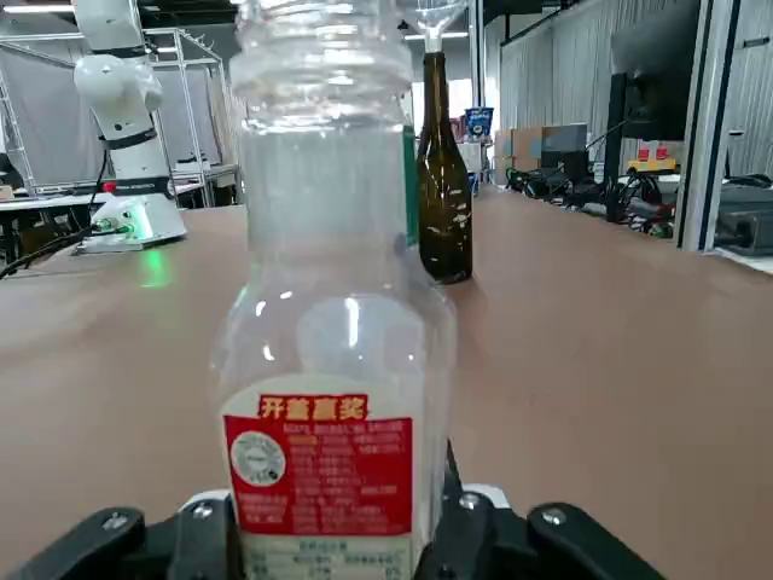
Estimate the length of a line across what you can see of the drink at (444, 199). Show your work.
Physical span ≈ 29.4 cm
Endpoints: (440, 52), (447, 283)
Apparent span = sqrt((447 - 440)^2 + (283 - 52)^2) = 231 px
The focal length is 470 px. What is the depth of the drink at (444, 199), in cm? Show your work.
Depth = focal length * physical span / apparent span = 470 * 29.4 / 231 = 59.8 cm
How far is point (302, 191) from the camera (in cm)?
9.8
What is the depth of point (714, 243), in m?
0.677
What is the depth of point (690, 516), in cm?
24.1
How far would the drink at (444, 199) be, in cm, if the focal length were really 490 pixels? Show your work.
Depth = focal length * physical span / apparent span = 490 * 29.4 / 231 = 62.4 cm
